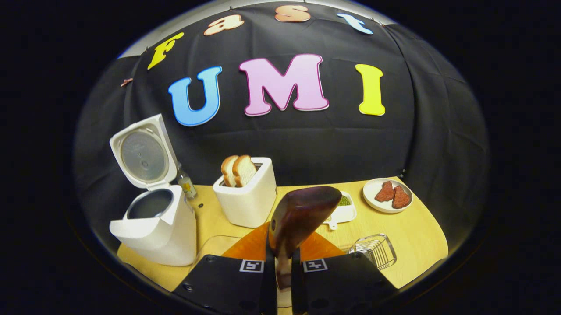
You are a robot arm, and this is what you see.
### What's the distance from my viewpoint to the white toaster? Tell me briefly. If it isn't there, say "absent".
The range from the camera to the white toaster is 0.32 m.

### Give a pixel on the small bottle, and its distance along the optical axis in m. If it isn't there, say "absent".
(186, 183), 0.48 m

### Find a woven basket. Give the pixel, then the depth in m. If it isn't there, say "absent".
absent

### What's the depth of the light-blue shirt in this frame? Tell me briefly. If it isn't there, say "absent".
absent

